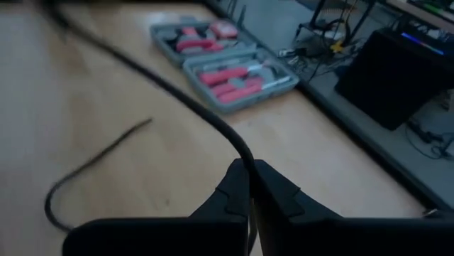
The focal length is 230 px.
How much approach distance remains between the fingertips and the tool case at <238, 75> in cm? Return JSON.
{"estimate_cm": 33.9}

